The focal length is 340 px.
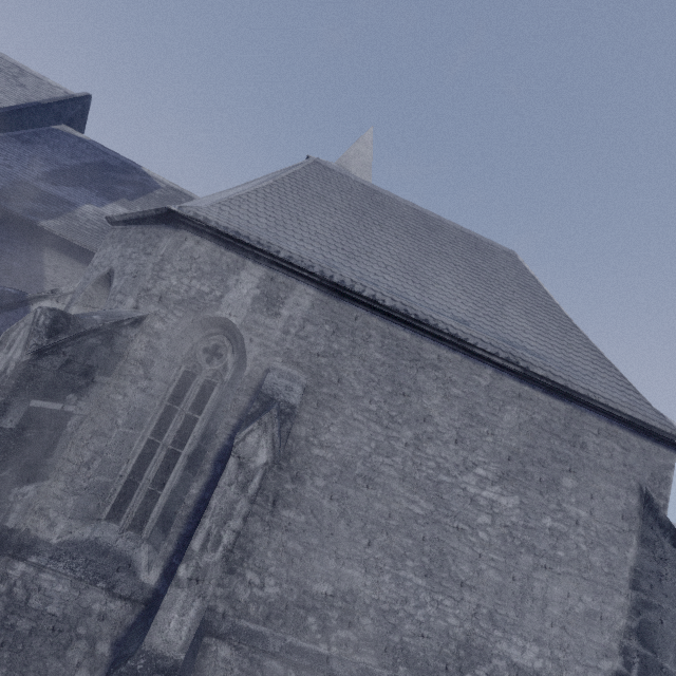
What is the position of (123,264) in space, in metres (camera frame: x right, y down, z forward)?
(-3.91, -1.33, 6.14)

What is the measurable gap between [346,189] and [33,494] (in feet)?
29.2

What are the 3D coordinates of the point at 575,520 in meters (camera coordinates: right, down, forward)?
(4.05, 3.11, 5.78)

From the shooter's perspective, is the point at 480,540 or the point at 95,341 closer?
the point at 95,341

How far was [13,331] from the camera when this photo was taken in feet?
14.1

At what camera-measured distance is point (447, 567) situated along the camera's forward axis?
5.37 meters

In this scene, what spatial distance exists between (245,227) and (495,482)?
6252 mm

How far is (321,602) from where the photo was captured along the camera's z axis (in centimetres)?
505

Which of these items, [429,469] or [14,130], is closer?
[429,469]

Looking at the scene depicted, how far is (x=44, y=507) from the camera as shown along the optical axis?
15.8ft

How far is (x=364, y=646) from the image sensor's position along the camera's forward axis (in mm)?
5008

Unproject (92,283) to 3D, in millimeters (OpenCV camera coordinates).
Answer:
(-4725, -1047, 6504)

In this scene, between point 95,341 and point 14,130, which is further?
point 14,130

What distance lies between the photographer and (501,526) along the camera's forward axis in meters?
5.60

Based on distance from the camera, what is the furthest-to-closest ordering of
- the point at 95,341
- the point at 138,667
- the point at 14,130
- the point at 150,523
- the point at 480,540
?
the point at 14,130 > the point at 480,540 > the point at 150,523 > the point at 95,341 > the point at 138,667

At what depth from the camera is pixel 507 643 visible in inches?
207

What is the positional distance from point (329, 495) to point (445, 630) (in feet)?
8.79

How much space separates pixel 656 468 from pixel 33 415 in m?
10.0

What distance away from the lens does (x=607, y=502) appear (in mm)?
5910

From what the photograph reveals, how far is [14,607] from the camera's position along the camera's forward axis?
4414mm

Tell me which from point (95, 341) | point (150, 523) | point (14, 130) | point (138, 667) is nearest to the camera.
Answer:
point (138, 667)

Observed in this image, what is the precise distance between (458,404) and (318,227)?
4.56 m

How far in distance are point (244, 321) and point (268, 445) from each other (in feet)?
7.50
